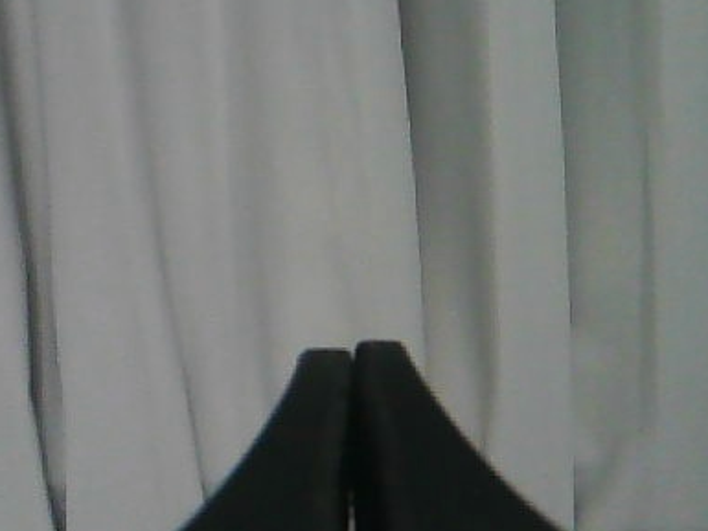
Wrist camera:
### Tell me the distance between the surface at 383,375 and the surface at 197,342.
Roughly 56.8 cm in a straight line.

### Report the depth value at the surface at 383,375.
The camera is 11.5 cm from the surface at 383,375.

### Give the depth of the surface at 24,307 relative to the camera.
I'd say 67.3 cm.

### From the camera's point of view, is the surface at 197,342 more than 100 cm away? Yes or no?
no

